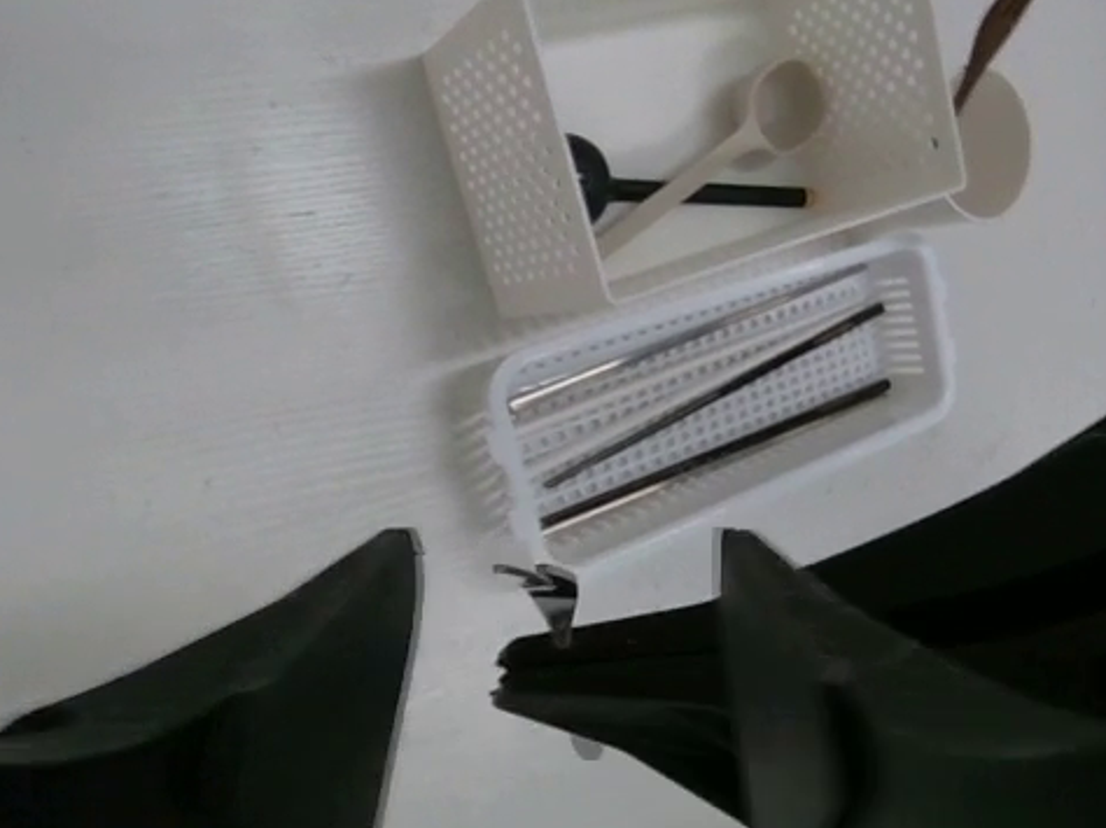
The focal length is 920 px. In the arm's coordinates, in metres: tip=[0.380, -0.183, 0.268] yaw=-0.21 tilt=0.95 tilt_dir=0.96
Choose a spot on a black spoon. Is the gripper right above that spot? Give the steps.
Black spoon: at (603, 190)
Where the gripper would land: (286, 466)
Gap right in the picture ≈ 0.135 m
Gap up in the picture ≈ 0.122 m
Picture right, in the arm's axes = (cos(yaw), sin(yaw)) = (cos(-0.21), sin(-0.21)) = (0.978, -0.208)
Picture up, in the arm's axes = (-sin(yaw), cos(yaw)) = (0.208, 0.978)
Move = gap right × picture right + gap up × picture up = 0.135 × (0.978, -0.208) + 0.122 × (0.208, 0.978) = (0.157, 0.091) m
New position = tip + move = (0.380, -0.183) + (0.157, 0.091) = (0.537, -0.092) m
Distance to move = √(0.157² + 0.091²) = 0.181 m
Lined up (within 0.02 m)? 0.181 ≥ 0.02, so no
